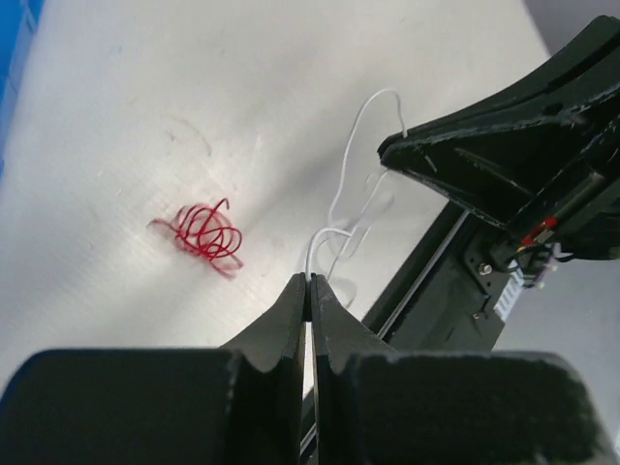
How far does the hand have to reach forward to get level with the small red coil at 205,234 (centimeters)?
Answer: approximately 10.8 cm
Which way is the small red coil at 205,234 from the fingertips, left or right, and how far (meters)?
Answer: 0.082 m to the left
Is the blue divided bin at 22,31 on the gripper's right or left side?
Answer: left
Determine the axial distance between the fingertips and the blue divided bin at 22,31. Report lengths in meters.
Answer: approximately 0.136 m
